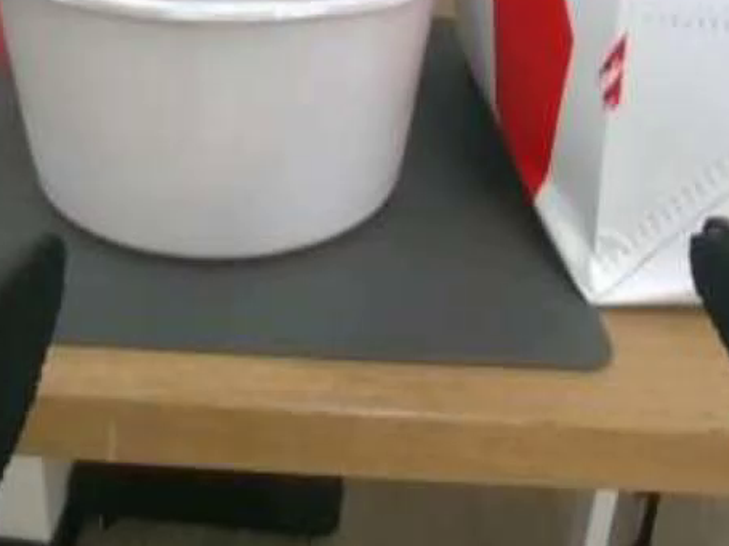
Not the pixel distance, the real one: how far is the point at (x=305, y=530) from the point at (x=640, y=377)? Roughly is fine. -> 41 in
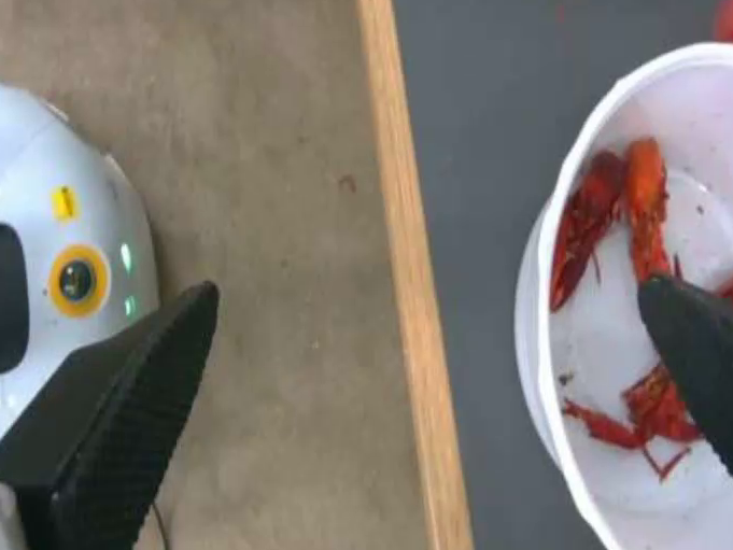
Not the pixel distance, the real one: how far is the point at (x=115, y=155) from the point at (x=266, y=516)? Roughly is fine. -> 25 in
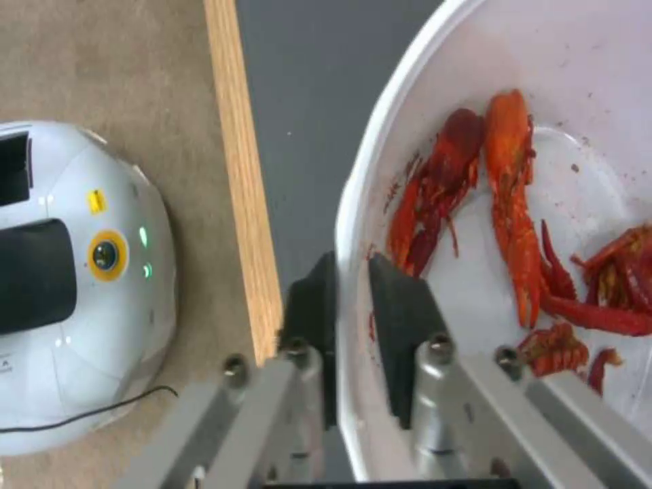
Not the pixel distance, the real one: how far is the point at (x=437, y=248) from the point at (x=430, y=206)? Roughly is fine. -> 1 in
